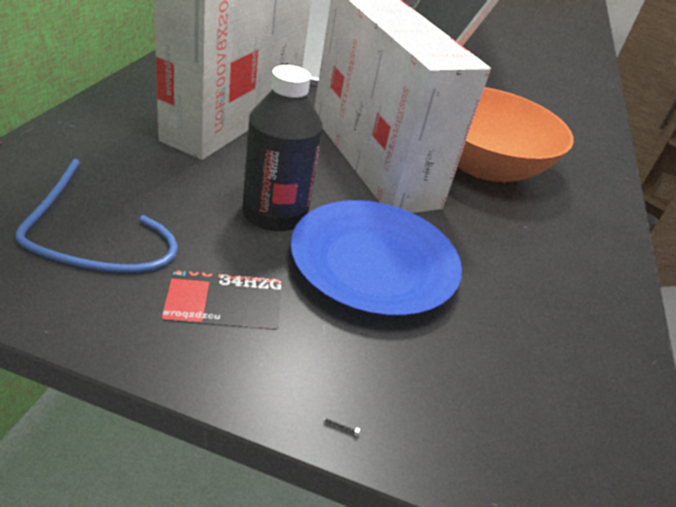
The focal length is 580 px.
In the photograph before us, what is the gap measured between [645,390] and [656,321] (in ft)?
0.301

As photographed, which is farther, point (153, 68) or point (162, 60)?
point (153, 68)

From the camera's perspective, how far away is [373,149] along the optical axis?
588mm

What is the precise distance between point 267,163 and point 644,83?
170.5 centimetres

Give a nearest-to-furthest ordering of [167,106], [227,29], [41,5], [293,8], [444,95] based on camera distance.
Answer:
[444,95]
[227,29]
[167,106]
[293,8]
[41,5]

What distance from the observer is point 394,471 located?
14.41 inches

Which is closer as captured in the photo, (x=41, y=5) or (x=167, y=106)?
(x=167, y=106)

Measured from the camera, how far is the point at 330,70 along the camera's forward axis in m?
0.651

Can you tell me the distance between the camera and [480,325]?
0.479 metres

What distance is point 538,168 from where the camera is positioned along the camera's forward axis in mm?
614

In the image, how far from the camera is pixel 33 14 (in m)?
0.883

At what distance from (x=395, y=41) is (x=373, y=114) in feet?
0.255

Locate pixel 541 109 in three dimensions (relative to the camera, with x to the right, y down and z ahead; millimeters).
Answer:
(244, -173, 698)

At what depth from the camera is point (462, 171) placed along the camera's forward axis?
26.33 inches

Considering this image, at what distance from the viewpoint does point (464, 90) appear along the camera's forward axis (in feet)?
1.671

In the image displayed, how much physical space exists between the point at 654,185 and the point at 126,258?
1973 mm

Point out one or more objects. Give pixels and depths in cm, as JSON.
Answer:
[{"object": "card", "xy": [223, 300], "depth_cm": 45.2}, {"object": "box", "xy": [397, 99], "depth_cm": 53.3}, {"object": "bowl", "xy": [512, 135], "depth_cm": 71.7}, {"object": "bottle", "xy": [281, 153], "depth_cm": 47.8}]

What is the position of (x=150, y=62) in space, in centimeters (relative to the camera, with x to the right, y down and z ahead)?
(-24.1, -24.6, 75.0)
